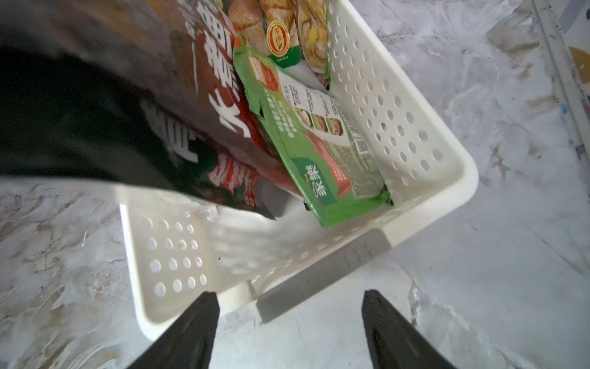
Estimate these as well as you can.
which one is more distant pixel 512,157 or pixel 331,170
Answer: For pixel 512,157 versus pixel 331,170, the deeper object is pixel 512,157.
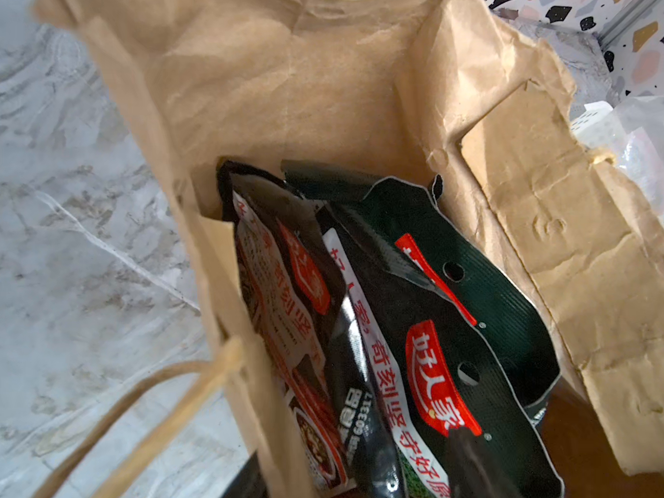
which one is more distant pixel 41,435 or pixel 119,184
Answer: For pixel 41,435 versus pixel 119,184, the deeper object is pixel 119,184.
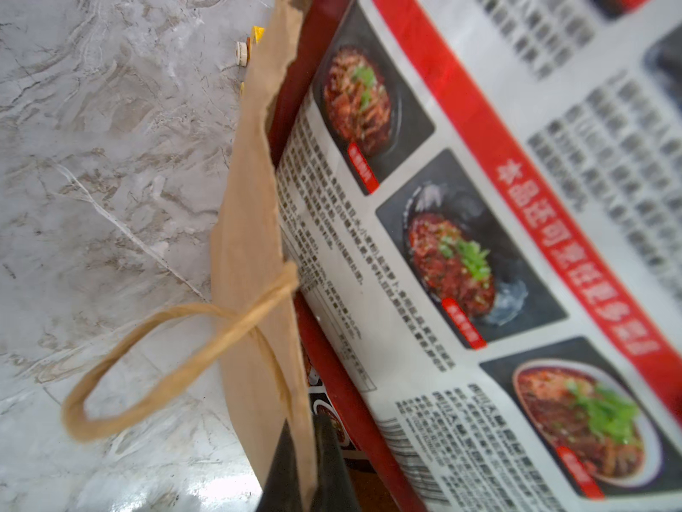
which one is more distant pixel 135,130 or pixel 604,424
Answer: For pixel 135,130 versus pixel 604,424, the deeper object is pixel 135,130.
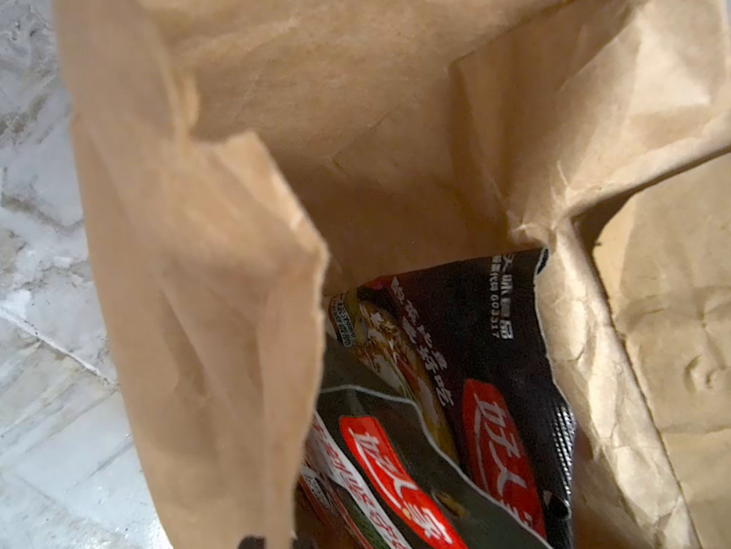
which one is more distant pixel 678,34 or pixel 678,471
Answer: For pixel 678,34 versus pixel 678,471, the deeper object is pixel 678,471.
